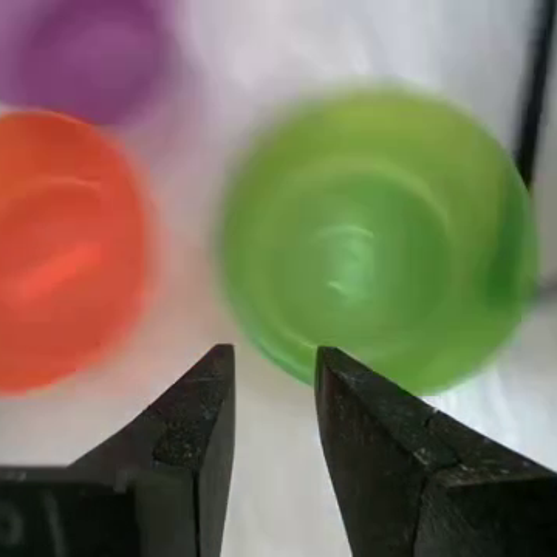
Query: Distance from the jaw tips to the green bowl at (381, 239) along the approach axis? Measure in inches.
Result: 5.4 in
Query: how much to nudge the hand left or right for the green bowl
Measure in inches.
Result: 2.5 in right
